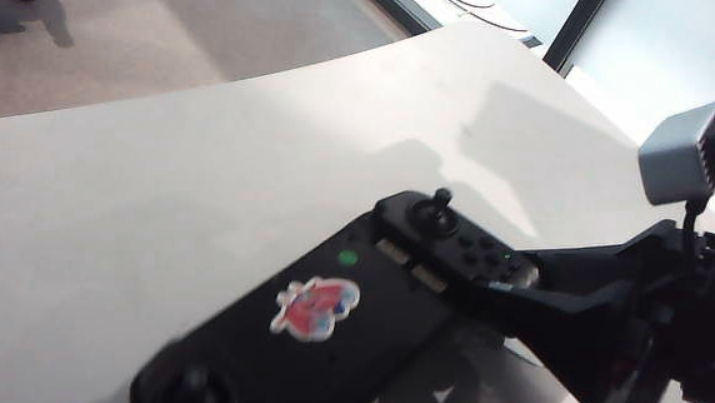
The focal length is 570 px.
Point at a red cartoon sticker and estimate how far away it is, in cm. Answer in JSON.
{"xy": [313, 304], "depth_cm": 28.7}
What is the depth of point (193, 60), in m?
1.597
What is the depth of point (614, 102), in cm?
140.2
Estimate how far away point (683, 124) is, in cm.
23.1
